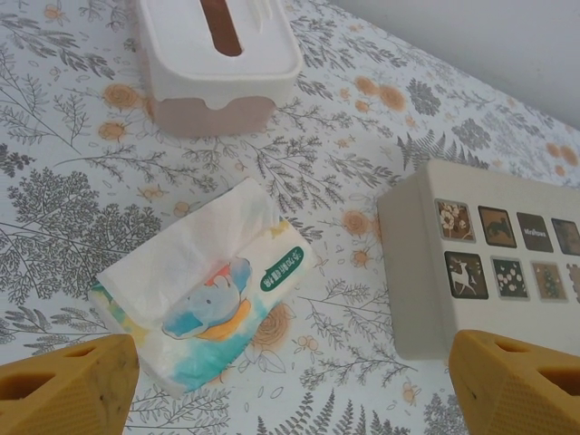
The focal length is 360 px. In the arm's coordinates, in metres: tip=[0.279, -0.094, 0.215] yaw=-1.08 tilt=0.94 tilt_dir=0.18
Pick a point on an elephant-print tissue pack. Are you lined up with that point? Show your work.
Elephant-print tissue pack: pixel (203, 294)
Going straight down, the gripper lands at: (199, 371)
Gap right in the picture ≈ -0.004 m
Gap up in the picture ≈ 0.046 m
Picture right, in the arm's axes = (cos(yaw), sin(yaw)) = (cos(-1.08), sin(-1.08)) = (0.471, -0.882)
Picture up, in the arm's axes = (-sin(yaw), cos(yaw)) = (0.882, 0.471)
Move = gap right * picture right + gap up * picture up = -0.004 * (0.471, -0.882) + 0.046 * (0.882, 0.471) = (0.039, 0.025) m
Goal = tip + move = (0.279, -0.094) + (0.039, 0.025) = (0.318, -0.069) m
Length of the move = sqrt(0.039^2 + 0.025^2) = 0.046 m
Lined up (within 0.02 m)? 0.046 >= 0.02, so no
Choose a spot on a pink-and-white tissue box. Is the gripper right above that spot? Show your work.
Pink-and-white tissue box: pixel (217, 63)
Going straight down, the gripper lands at: (199, 371)
Gap right in the picture ≈ -0.013 m (measured in the arm's xy plane; from this camera angle, the point appears right of the landing spot)
Gap up in the picture ≈ 0.220 m
Picture right, in the arm's axes = (cos(yaw), sin(yaw)) = (cos(-1.08), sin(-1.08)) = (0.471, -0.882)
Picture up, in the arm's axes = (-sin(yaw), cos(yaw)) = (0.882, 0.471)
Move = gap right * picture right + gap up * picture up = -0.013 * (0.471, -0.882) + 0.220 * (0.882, 0.471) = (0.188, 0.115) m
Goal = tip + move = (0.279, -0.094) + (0.188, 0.115) = (0.467, 0.021) m
Length of the move = sqrt(0.188^2 + 0.115^2) = 0.220 m
Lined up (within 0.02 m)? 0.220 >= 0.02, so no
